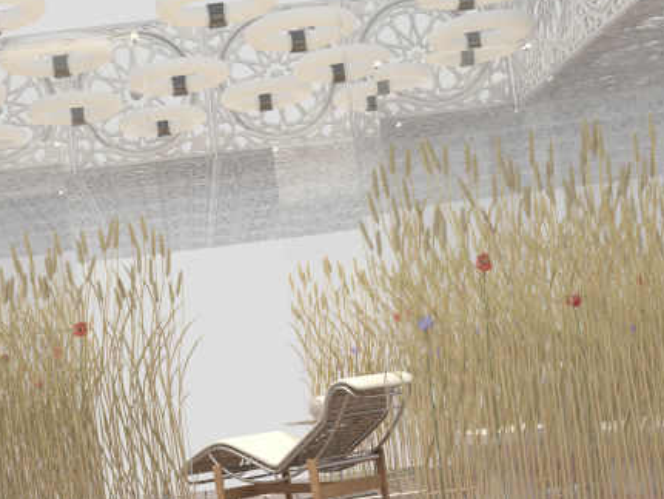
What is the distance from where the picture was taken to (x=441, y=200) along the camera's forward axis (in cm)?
541

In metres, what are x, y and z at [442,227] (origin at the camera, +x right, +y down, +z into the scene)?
(0.43, -0.08, 5.40)

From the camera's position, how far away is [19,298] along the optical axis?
21.1 ft

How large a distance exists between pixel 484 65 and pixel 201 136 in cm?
647

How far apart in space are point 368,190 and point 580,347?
1.02m

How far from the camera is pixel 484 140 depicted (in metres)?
5.45

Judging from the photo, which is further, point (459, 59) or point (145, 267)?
point (145, 267)

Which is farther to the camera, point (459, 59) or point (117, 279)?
point (117, 279)

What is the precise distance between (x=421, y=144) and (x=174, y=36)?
22.1 feet

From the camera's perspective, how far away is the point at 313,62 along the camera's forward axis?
31.9ft

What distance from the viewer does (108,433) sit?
21.0 ft

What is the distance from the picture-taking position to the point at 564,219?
215 inches

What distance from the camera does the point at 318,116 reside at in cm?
1184

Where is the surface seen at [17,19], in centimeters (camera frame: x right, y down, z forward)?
(-175, -128, 761)

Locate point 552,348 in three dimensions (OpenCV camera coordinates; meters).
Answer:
(0.85, 0.39, 5.40)

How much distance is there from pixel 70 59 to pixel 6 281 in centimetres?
111

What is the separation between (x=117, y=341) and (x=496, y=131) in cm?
214

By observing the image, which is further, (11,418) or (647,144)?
(11,418)

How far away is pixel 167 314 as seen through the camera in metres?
6.50

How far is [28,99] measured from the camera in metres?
6.54

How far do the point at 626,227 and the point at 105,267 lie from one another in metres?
2.46
